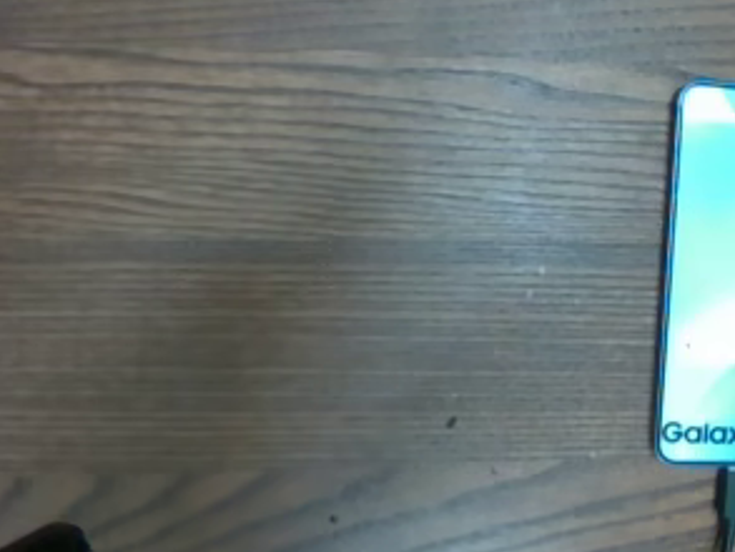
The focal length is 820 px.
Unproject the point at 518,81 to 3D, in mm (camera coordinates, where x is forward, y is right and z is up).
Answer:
(323, 61, 78)

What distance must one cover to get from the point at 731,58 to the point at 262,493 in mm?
261

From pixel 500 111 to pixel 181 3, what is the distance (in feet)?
0.421

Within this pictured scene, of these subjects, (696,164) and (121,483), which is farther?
(121,483)

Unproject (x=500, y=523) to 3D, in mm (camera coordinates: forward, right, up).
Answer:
(334, 56, -103)

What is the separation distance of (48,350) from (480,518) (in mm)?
182

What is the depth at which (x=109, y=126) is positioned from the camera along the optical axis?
0.328 metres

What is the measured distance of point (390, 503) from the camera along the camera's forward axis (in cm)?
33.5

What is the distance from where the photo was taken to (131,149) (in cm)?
32.9

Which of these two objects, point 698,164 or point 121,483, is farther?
point 121,483

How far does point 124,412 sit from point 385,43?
176 millimetres

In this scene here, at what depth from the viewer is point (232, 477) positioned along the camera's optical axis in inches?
13.22

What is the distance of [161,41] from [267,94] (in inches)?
1.71

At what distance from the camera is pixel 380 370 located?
33.1 cm

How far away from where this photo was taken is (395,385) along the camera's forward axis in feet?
1.089

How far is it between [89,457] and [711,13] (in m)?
0.306

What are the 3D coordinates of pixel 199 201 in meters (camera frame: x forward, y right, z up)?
(0.329, -0.063, 0.028)

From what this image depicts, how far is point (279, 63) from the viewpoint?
32.5 cm

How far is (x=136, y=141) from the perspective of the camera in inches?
12.93

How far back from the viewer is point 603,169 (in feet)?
1.063
